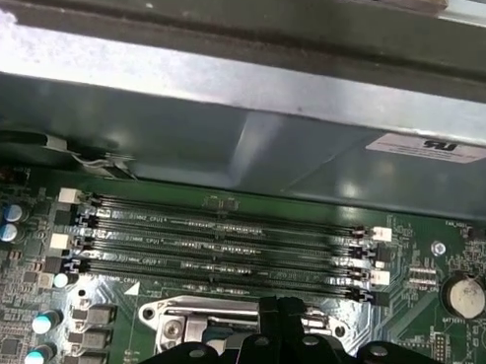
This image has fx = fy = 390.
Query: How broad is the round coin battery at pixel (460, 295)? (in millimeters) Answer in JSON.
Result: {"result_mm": 24}
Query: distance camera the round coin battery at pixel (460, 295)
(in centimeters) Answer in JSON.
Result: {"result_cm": 20.1}
